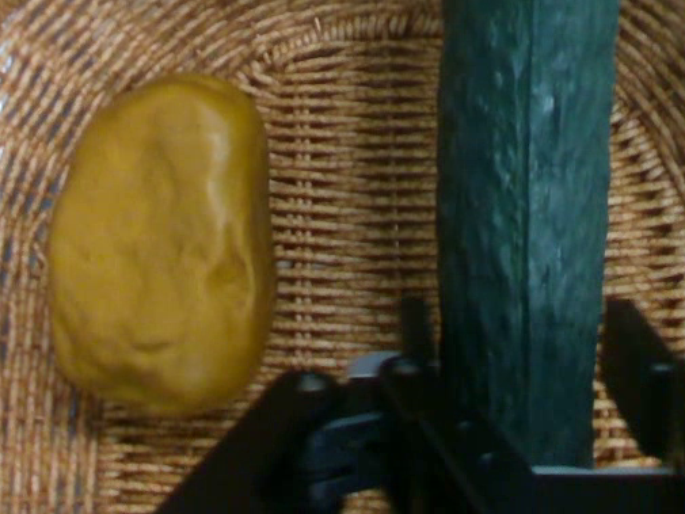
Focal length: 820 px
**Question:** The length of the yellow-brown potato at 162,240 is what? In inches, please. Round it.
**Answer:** ~3 in

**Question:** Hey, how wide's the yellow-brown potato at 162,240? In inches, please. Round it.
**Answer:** ~2 in

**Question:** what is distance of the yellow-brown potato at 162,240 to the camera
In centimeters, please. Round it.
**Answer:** ~21 cm

